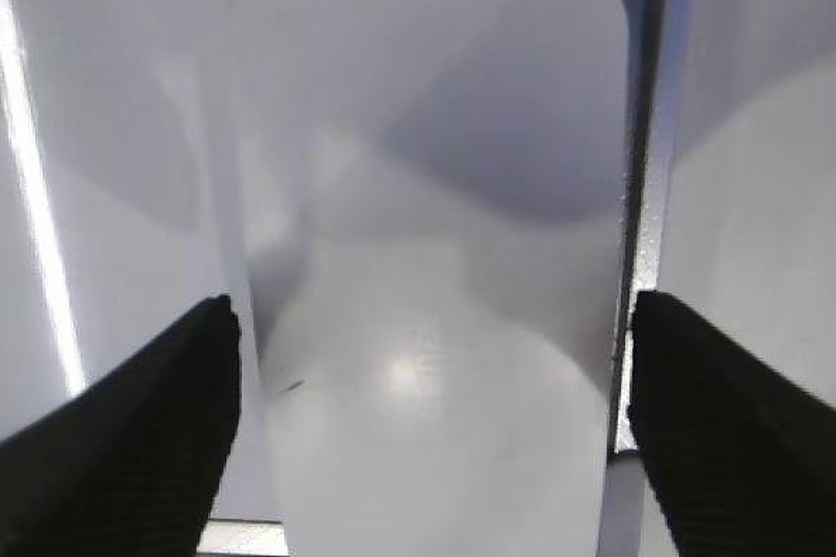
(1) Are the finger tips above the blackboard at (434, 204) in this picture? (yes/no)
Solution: No.
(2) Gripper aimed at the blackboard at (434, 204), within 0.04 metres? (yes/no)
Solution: Yes.
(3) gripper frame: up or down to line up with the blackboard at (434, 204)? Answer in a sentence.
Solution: For pointing at the blackboard at (434, 204), the required vertical shift in the gripper's own frame is up.
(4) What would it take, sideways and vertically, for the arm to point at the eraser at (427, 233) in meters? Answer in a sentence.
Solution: To center the eraser at (427, 233) on the tool axis, the gripper moves 0.000 metres left and 0.017 metres up.
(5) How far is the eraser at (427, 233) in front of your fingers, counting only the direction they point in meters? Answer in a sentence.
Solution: To be level with the eraser at (427, 233), the gripper must still advance 0.006 metres.
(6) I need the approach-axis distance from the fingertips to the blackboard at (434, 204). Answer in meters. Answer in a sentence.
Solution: The axial distance from the jaws to the blackboard at (434, 204) is 0.006 metres.
